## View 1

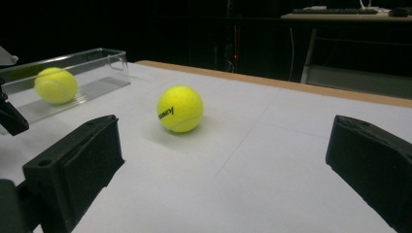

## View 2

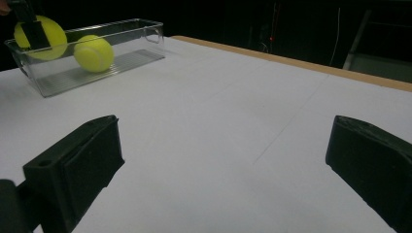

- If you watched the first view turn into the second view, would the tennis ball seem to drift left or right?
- left
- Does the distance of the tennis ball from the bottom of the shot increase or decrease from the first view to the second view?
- increase
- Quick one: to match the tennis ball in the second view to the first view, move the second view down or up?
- down
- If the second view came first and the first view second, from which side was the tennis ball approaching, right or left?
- left
